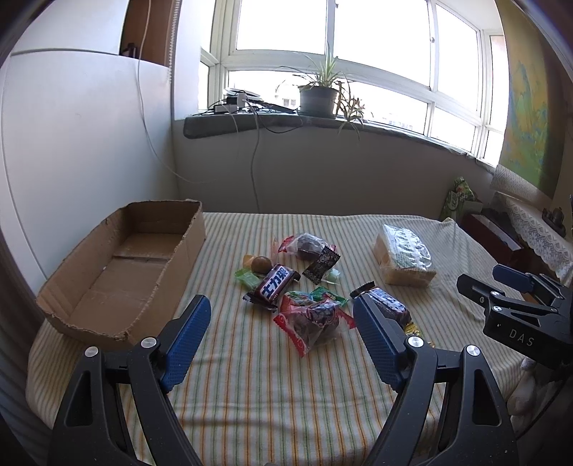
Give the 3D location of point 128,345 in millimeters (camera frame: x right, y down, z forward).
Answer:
(-124, 86, 130)

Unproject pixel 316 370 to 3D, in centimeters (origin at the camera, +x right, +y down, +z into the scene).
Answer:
(3.1, 12.4, 17.9)

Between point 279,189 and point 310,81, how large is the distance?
1.296 feet

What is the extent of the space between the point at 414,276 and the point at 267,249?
0.732 ft

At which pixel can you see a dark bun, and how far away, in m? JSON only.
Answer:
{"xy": [306, 246], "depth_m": 0.313}

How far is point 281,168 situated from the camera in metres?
0.721

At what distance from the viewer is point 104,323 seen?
183 mm

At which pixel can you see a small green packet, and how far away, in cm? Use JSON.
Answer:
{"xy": [245, 277], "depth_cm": 27.7}

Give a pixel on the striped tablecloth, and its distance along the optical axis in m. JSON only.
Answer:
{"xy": [250, 387], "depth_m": 0.161}

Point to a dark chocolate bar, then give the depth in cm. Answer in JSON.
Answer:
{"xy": [274, 283], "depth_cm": 25.5}

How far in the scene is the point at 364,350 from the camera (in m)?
0.197

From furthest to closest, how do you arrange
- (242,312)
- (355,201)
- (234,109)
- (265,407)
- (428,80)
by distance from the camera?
(428,80) → (355,201) → (234,109) → (242,312) → (265,407)

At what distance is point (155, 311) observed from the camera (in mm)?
169

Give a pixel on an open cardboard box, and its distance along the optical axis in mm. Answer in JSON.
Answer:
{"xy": [107, 308], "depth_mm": 203}

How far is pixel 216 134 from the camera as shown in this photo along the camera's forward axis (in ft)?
2.133

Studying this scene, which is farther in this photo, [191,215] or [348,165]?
[348,165]

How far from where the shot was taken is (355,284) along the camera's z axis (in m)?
0.285

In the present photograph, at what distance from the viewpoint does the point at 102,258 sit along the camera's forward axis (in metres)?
0.262

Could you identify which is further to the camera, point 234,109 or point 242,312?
point 234,109

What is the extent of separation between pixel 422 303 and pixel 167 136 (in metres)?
0.798

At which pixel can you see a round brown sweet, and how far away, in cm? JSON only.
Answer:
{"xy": [260, 264], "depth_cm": 29.3}

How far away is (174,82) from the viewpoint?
54.7 centimetres

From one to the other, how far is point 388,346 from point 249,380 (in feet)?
0.486
